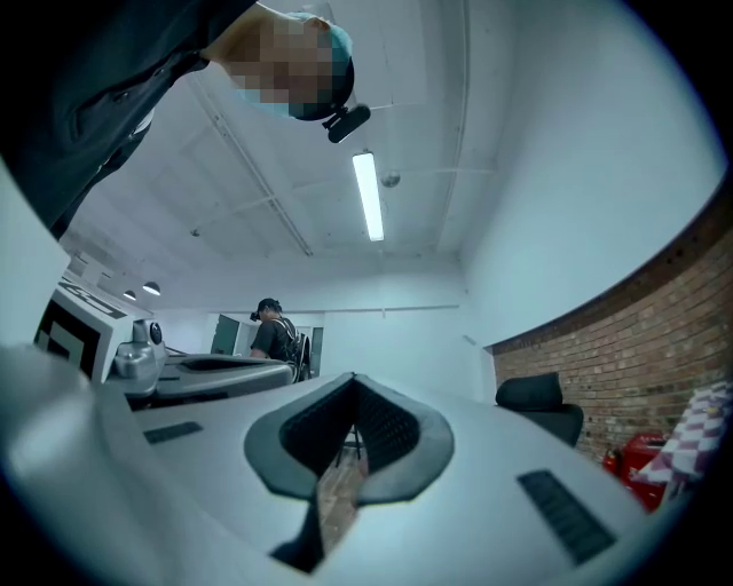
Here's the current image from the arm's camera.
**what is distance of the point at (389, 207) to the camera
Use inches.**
Approximately 86.8 inches.

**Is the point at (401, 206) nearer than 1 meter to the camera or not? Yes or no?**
No.

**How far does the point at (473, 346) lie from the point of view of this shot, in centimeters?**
I'd say 210.5 centimeters.

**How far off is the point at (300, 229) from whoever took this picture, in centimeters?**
The camera is 277.3 centimeters from the point at (300, 229).

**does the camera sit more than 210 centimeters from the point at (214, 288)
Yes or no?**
Yes.

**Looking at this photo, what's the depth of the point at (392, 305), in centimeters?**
About 261.5 centimeters.

